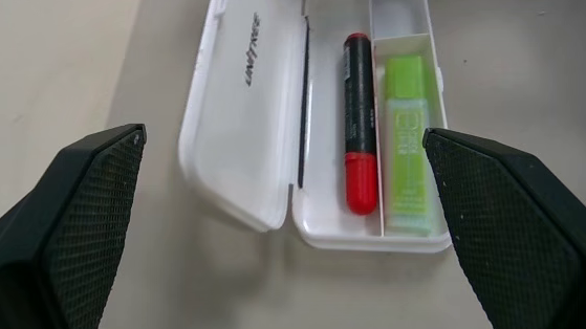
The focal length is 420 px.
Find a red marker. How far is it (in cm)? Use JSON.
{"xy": [360, 122], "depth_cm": 24.2}
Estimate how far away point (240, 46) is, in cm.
22.8
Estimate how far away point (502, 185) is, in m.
0.071
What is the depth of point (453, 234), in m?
0.089
